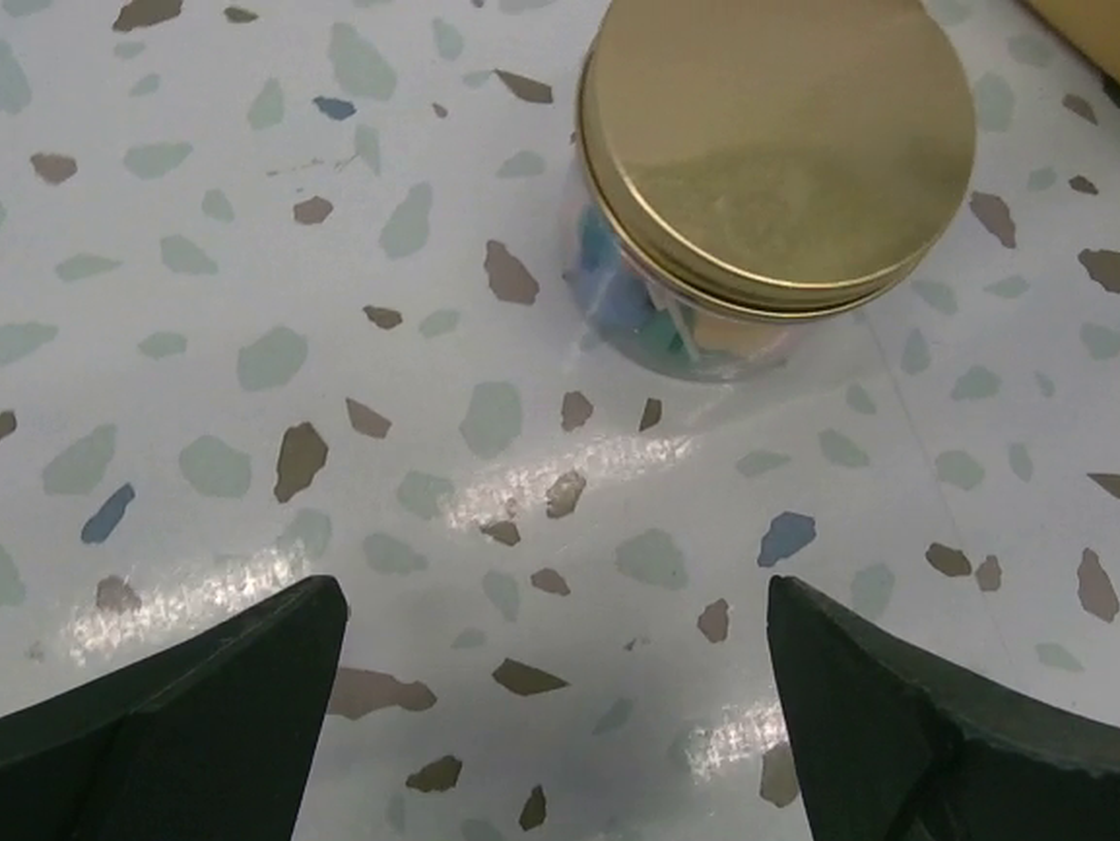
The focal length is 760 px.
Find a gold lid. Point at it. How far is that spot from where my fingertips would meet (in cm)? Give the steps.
Where the fingertips would meet: pixel (552, 597), depth ≈ 14.8 cm
Gold lid: pixel (779, 146), depth ≈ 14.8 cm
Ahead = object depth - fingertip depth = 14.8 - 14.8 = 0.0 cm
Right of the fingertips ≈ 4.5 cm
Down from the fingertips ≈ -8.9 cm
Straight-line distance = √(ahead² + right² + down²) = √(0.0² + 4.5² + (-8.9)²) = 10.0 cm
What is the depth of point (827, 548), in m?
0.206
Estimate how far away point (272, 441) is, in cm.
19.0
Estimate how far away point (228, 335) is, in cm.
19.3
